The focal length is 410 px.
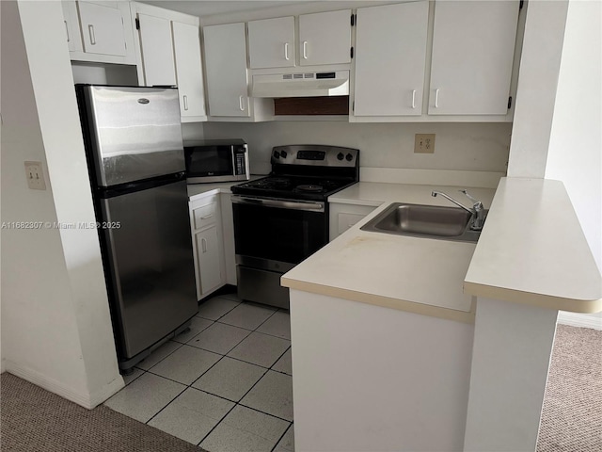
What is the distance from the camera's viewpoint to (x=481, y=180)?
2.75 metres

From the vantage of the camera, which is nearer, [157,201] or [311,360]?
[311,360]

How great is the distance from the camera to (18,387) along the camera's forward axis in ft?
7.32

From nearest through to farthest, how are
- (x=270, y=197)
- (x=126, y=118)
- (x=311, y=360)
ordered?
(x=311, y=360), (x=126, y=118), (x=270, y=197)

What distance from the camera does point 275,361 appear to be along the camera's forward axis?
7.91 ft

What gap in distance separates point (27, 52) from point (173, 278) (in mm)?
1352

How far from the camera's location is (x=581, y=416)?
6.38 ft

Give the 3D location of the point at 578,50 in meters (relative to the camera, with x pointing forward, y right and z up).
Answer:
(2.40, 1.62, 1.02)

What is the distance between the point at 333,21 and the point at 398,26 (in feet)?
1.36

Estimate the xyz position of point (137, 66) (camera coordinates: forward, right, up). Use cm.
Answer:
(268, -106, 104)

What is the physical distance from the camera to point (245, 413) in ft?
6.57

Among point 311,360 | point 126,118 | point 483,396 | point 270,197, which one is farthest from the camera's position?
point 270,197

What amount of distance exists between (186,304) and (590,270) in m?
2.22

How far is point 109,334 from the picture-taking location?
6.94 feet

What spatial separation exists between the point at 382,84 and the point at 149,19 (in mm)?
1572

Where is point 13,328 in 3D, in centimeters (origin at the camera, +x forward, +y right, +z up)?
(228, -159, -57)

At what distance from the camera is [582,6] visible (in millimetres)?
2338

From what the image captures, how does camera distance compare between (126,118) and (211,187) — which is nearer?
(126,118)

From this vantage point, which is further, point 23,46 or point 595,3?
point 595,3

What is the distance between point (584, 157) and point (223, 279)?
2576mm

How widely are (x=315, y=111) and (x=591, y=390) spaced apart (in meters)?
2.38

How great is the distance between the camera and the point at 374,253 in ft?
5.15

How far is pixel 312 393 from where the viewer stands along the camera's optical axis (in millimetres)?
1468
